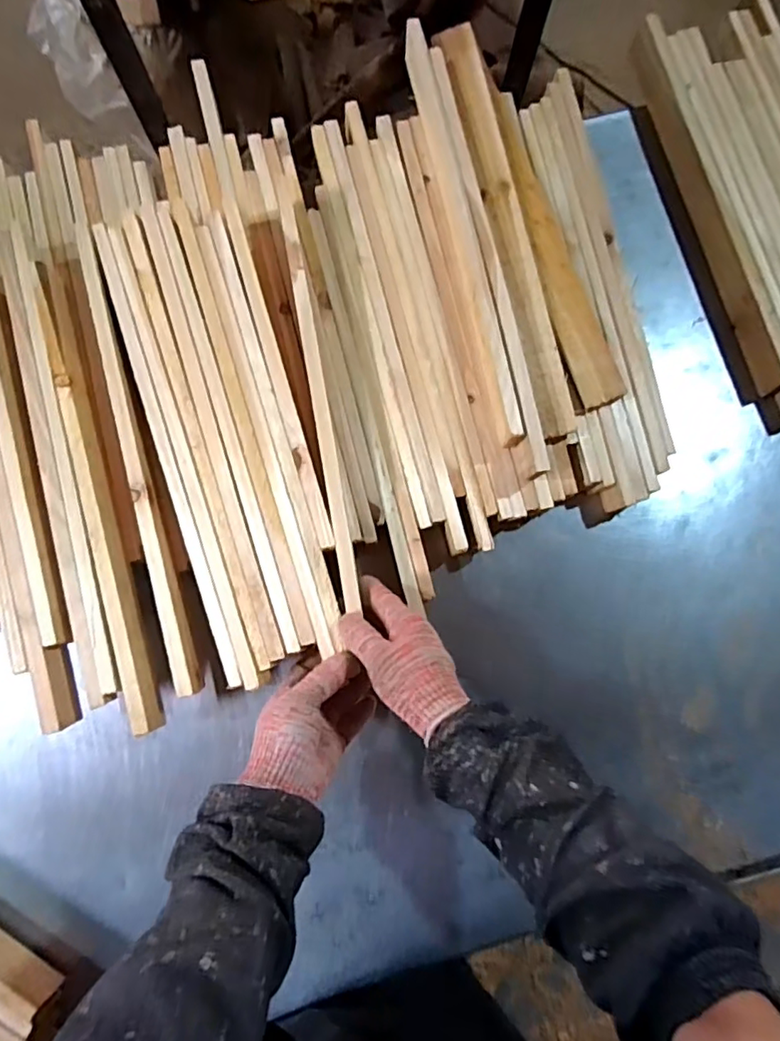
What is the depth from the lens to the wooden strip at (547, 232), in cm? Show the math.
Edge pixels: (491, 89), (616, 400)
Physical size across the view ≈ 38.6 cm
Size in pixels = √((616 − 491)² + (400 − 89)²) = 335 px
Focal length ≈ 550 px
Depth = focal length × physical size ÷ size in pixels = 550 × 38.6 ÷ 335 = 63.4 cm
